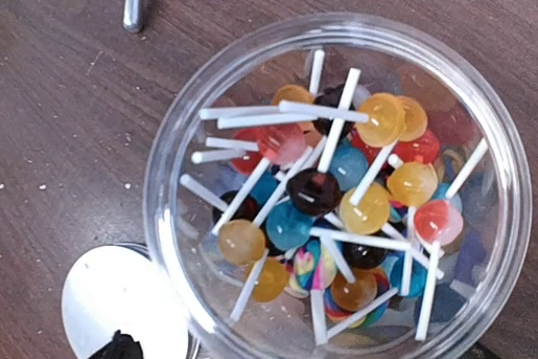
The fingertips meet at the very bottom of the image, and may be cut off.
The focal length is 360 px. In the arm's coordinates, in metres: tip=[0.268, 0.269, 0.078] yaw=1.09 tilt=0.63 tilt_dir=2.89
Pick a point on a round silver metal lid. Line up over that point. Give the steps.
Round silver metal lid: at (114, 291)
Spot straight below the gripper: (290, 358)
Error right in the picture ≈ -0.102 m
Error up in the picture ≈ 0.007 m
Picture right, in the arm's axes = (cos(yaw), sin(yaw)) = (cos(1.09), sin(1.09)) = (0.462, 0.887)
Picture up, in the arm's axes = (-sin(yaw), cos(yaw)) = (-0.887, 0.462)
Move = error right × picture right + error up × picture up = -0.102 × (0.462, 0.887) + 0.007 × (-0.887, 0.462) = (-0.053, -0.087) m
New position = tip + move = (0.268, 0.269) + (-0.053, -0.087) = (0.215, 0.182) m
Distance to move = √((-0.053)² + (-0.087)²) = 0.102 m
Already lined up (within 0.02 m)? 0.102 ≥ 0.02, so no
